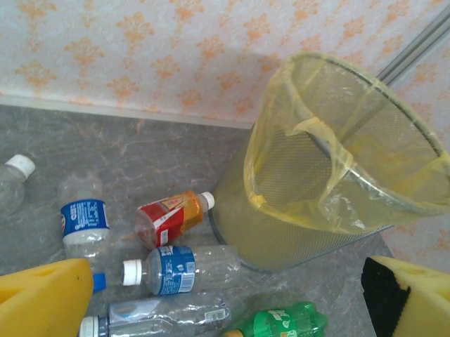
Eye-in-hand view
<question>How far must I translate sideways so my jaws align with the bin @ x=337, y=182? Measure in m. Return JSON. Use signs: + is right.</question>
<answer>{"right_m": 0.103}</answer>
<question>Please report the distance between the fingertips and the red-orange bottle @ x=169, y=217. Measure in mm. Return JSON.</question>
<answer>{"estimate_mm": 311}</answer>
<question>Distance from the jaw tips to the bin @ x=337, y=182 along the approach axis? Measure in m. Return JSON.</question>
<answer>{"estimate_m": 0.156}</answer>
